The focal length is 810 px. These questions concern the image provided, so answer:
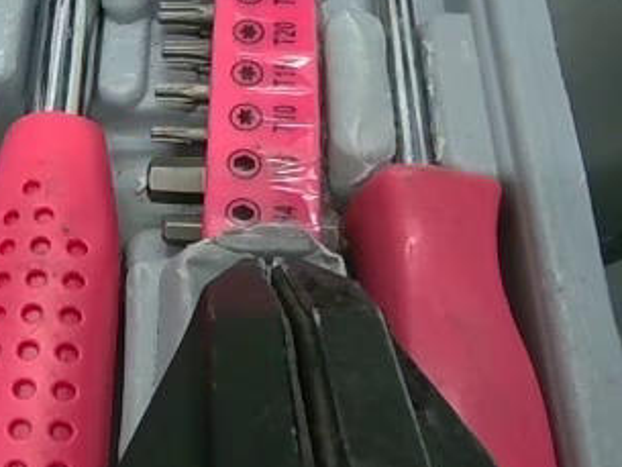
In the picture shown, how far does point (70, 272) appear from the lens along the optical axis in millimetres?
98

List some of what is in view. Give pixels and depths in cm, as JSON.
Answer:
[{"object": "pink-handled driver", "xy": [425, 266], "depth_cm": 10.2}, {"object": "pink bit holder", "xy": [251, 102], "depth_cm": 11.2}, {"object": "hammer", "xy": [47, 327], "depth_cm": 9.4}]

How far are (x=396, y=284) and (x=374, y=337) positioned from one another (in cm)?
2.6

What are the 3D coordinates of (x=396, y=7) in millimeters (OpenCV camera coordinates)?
(13, -36, 128)

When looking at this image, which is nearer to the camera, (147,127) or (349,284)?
(349,284)

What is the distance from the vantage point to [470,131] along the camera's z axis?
117 millimetres

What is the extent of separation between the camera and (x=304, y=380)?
7.1 cm

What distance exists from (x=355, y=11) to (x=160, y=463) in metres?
0.084

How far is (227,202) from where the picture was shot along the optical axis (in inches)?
4.11

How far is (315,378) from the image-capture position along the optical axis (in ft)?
0.230

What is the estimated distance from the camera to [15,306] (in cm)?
9.4

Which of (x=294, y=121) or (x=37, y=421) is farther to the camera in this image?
(x=294, y=121)

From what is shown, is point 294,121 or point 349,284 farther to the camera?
point 294,121

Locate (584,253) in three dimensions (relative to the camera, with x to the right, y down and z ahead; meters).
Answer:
(0.035, 0.003, 0.110)

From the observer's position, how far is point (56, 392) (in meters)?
0.092

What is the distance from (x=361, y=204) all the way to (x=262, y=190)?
0.014m

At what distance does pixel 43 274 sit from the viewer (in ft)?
0.317

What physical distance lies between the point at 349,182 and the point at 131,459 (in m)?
0.057
